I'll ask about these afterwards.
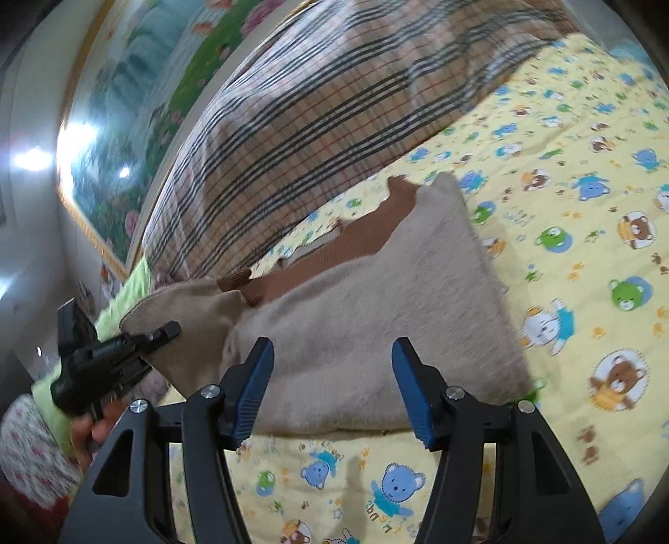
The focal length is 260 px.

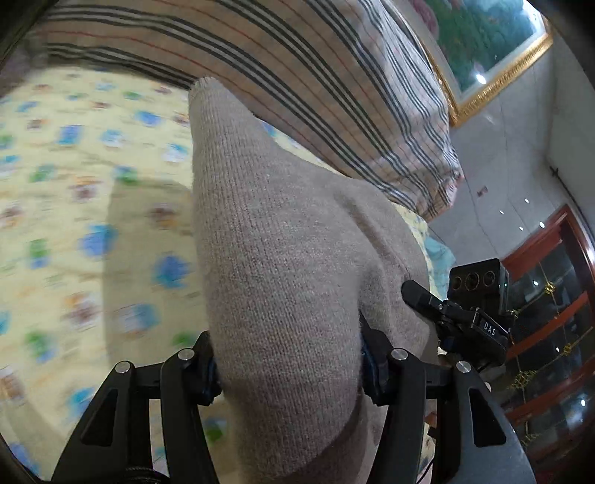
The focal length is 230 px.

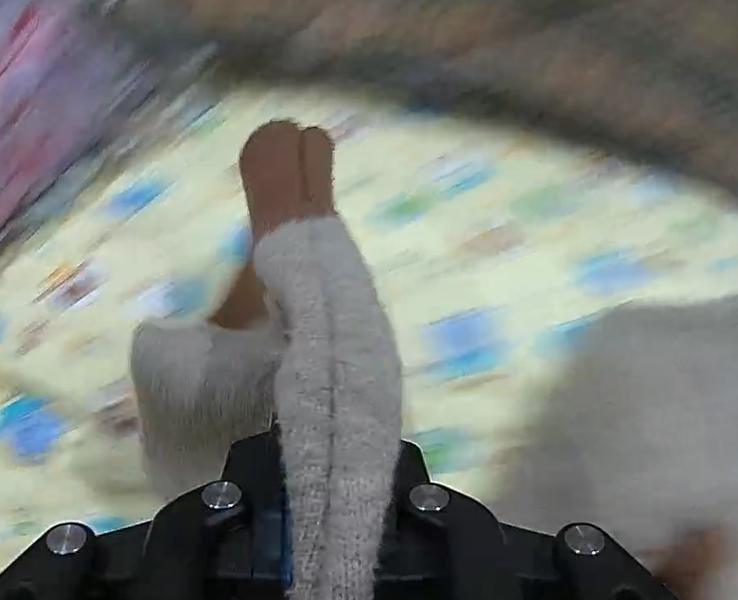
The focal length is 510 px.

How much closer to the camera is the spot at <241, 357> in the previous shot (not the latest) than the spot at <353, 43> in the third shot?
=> 23.5 centimeters.
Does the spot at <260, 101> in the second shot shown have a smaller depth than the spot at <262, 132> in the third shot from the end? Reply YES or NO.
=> YES.
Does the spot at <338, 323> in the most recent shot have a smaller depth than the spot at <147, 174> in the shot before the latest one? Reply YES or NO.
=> YES.
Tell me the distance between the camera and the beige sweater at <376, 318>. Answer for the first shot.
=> 20.3 centimeters.
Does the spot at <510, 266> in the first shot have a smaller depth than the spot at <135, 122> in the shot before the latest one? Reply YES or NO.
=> YES.
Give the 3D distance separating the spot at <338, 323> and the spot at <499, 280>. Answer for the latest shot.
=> 18.6 centimeters.
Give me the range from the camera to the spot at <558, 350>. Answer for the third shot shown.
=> 24.9 centimeters.
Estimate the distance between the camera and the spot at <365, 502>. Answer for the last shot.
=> 7.9 centimeters.
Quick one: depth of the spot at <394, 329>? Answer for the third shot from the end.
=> 18.3 centimeters.
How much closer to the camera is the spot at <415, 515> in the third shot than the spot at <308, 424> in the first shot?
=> 10.7 centimeters.
